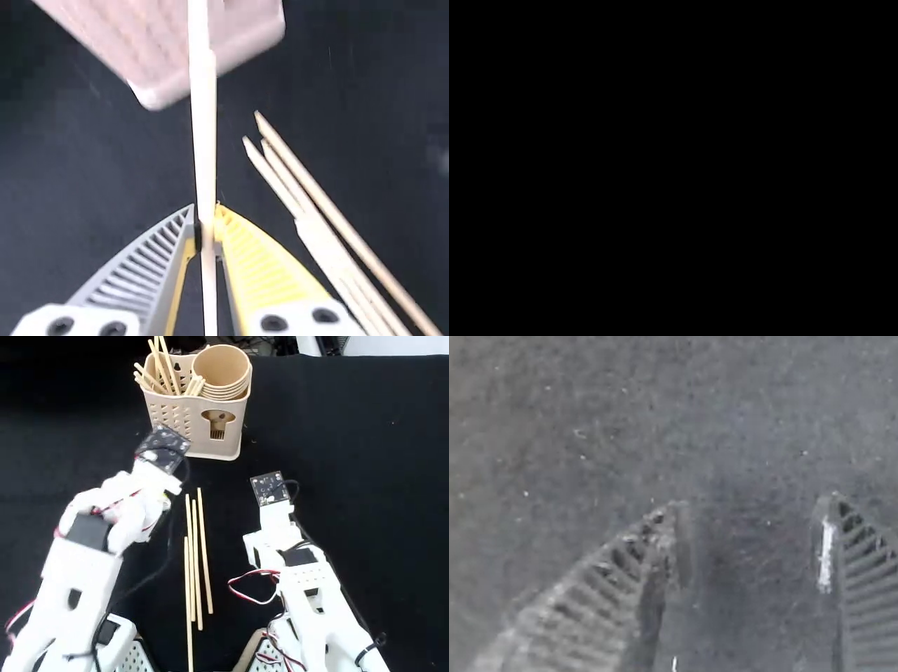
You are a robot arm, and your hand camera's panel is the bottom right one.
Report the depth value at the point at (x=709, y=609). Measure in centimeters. ~13.7 cm
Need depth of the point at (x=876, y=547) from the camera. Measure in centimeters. ~10.8 cm
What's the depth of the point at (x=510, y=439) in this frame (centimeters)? ~13.9 cm
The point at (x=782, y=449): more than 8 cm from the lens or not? yep
